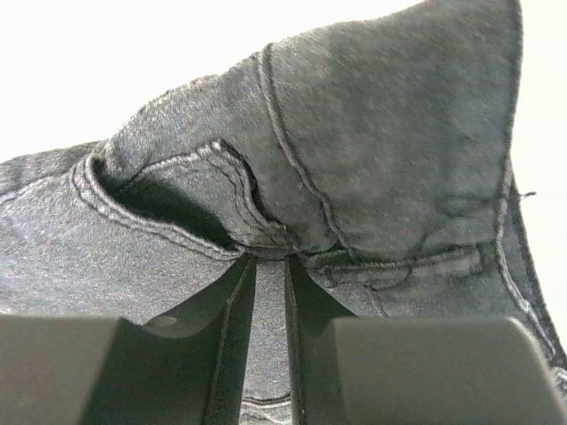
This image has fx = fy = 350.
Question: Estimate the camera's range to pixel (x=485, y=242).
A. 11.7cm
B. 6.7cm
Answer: A. 11.7cm

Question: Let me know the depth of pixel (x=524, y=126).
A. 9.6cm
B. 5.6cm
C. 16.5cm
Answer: A. 9.6cm

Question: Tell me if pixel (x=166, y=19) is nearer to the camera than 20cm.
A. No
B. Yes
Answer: B. Yes

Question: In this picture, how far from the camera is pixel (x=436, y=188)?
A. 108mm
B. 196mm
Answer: A. 108mm

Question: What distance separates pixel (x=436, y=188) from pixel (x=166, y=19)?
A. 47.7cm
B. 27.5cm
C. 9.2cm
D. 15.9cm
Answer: C. 9.2cm

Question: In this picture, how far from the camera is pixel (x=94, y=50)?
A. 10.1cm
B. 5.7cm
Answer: A. 10.1cm

